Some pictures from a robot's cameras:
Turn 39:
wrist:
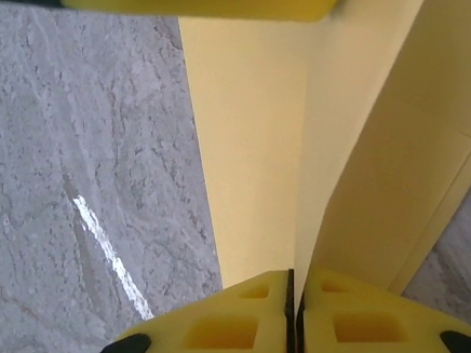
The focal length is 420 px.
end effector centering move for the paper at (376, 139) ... 0.7 inches to the right / 1.2 inches up.
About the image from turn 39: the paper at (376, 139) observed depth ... 3.7 inches.
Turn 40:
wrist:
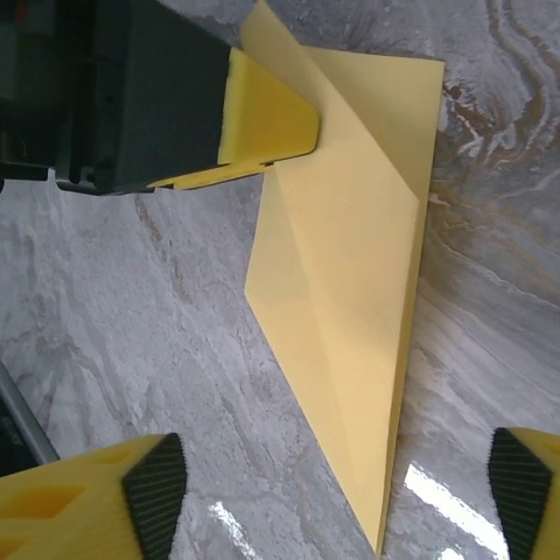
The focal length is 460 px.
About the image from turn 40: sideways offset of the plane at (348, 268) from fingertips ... 0.2 inches to the right.
